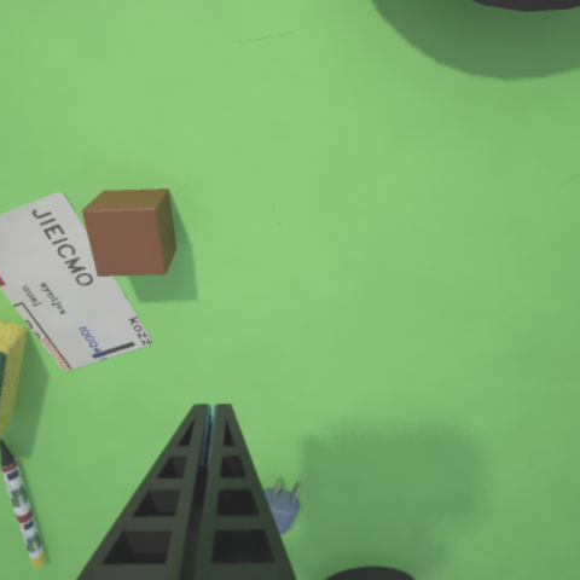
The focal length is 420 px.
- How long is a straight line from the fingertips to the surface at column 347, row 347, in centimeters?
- 13.7 cm.
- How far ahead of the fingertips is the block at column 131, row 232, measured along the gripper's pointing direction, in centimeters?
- 8.1 cm ahead.
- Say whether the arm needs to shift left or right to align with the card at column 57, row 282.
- It's left for the card at column 57, row 282.
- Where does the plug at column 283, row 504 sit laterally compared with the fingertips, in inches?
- It comes to 1.0 in right.
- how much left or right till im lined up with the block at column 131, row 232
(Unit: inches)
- That's 1.5 in left.
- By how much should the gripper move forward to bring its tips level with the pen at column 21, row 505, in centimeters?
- 9.3 cm or so.
